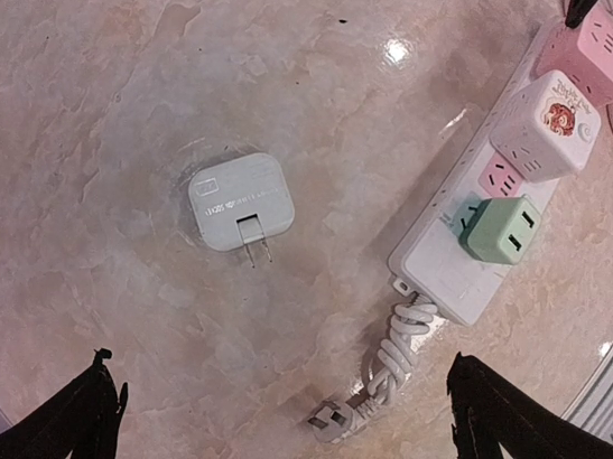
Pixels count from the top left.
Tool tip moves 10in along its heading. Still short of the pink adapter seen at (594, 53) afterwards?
no

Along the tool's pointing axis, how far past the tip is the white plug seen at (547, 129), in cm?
14.1

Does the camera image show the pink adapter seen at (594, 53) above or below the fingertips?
above

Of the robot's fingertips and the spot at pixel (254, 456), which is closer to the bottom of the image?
the spot at pixel (254, 456)

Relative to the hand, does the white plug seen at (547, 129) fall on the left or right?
right

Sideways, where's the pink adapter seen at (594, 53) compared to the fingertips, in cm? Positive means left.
-22.3

